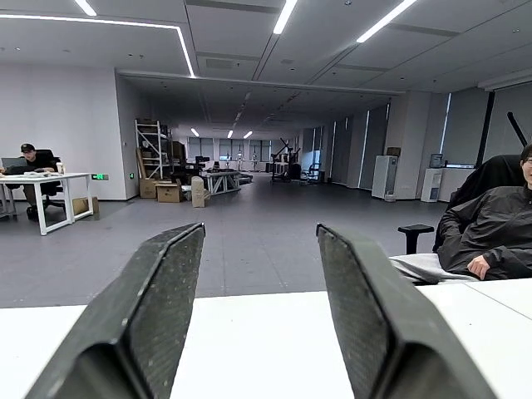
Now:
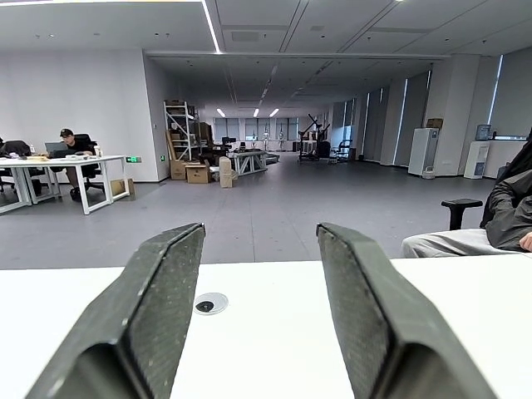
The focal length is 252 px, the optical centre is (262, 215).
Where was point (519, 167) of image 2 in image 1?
[465, 196]
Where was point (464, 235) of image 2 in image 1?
[418, 259]
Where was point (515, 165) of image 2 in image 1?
[462, 194]
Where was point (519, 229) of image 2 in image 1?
[466, 254]
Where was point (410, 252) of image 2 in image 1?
hidden
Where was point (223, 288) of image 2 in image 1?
hidden
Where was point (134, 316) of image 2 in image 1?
on the gripper
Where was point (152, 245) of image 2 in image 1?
on the gripper
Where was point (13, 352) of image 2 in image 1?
out of view
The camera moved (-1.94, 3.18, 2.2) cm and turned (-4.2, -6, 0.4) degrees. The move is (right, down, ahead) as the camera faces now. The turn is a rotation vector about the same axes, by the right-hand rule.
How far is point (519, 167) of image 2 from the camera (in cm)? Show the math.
Same point in image 1: (465, 196)
Lens distortion: small
With the camera's turn undone = (465, 196) rotated by (4.2, 6, -0.4) degrees = (515, 173)
Shift in y = 173 - 167 = 6 px, too small to triangulate
Depth ~ 125.9 cm
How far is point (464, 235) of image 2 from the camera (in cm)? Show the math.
Same point in image 1: (418, 259)
Lens distortion: small
With the camera's turn undone = (418, 259) rotated by (4.2, 6, -0.4) degrees = (456, 241)
Shift in x = 456 - 464 = -8 px, too small to triangulate
Depth ~ 121.6 cm
